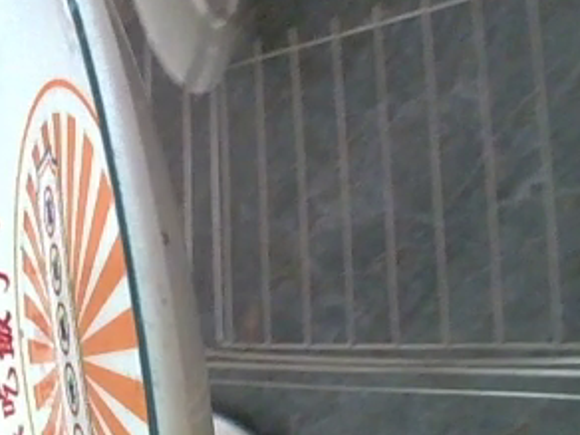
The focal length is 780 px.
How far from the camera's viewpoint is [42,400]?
0.183 metres

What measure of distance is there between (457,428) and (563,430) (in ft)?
0.189

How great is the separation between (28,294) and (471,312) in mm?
321

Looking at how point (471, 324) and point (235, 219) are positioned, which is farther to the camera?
point (235, 219)

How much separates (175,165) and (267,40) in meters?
0.118

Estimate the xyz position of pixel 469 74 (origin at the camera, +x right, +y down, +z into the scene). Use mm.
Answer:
(104, -84, 472)

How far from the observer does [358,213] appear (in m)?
0.504

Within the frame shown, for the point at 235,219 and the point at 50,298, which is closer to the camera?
the point at 50,298

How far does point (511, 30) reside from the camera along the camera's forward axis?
0.461 m

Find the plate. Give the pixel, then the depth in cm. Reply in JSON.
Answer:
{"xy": [58, 281], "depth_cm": 16.9}

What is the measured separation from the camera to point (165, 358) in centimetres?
7.1

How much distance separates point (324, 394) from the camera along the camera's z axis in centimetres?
50.4

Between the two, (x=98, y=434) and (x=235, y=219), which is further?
(x=235, y=219)

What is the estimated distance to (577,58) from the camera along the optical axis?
43.9 centimetres

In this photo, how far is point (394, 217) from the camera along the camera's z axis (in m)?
0.490

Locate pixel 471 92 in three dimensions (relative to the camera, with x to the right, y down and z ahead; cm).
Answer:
(10.5, -7.3, 47.0)

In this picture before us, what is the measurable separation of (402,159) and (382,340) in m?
0.112

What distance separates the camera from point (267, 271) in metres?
0.539
